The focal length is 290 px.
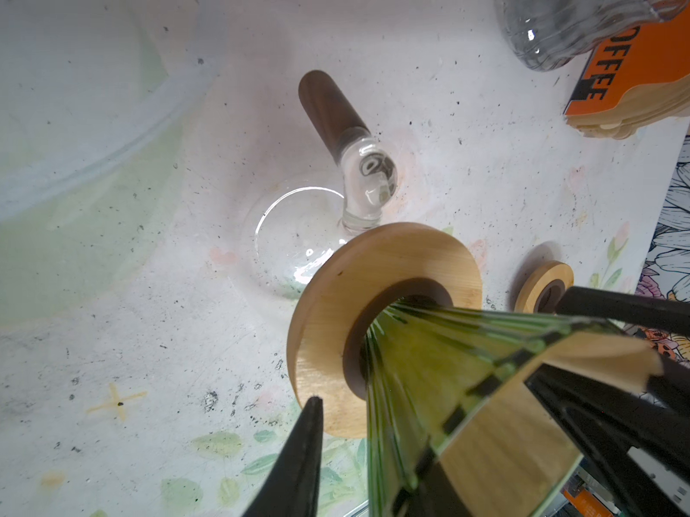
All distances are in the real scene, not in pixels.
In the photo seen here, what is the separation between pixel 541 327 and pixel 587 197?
41.8cm

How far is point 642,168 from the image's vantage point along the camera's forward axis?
0.413 meters

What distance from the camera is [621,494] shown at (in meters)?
0.093

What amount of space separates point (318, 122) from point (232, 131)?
0.242ft

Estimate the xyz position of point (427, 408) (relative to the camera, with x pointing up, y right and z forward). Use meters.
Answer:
(-0.036, 0.021, 0.075)

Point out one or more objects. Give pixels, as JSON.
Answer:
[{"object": "green glass dripper", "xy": [423, 357]}]

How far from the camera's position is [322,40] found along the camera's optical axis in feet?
0.616

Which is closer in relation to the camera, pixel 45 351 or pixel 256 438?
pixel 45 351

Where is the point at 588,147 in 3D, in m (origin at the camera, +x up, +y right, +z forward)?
(0.128, 0.300, 0.341)

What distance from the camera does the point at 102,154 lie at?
16.4 centimetres

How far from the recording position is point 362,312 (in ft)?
0.382

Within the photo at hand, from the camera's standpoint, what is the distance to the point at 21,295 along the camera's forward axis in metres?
0.171

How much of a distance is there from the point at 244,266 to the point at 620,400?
20.7 cm

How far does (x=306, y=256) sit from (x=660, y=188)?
1.993 ft

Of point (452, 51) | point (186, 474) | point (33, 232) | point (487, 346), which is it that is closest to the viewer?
point (487, 346)

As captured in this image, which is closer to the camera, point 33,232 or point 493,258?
point 33,232

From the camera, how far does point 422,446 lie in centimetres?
6.7

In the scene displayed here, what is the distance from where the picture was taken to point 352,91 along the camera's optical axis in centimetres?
20.6
